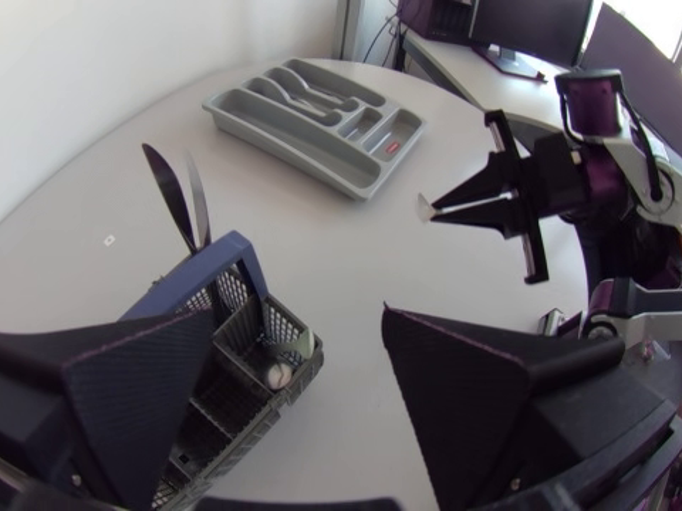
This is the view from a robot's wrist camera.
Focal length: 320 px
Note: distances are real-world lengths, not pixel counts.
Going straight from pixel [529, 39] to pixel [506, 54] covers 6.7 inches.
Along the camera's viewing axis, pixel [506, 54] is 41.1 inches out.
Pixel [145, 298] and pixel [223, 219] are 12.3 inches apart.
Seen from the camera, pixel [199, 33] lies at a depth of 23.0 inches.
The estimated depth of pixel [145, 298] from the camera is 6.0 inches.
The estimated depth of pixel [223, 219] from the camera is 17.7 inches.
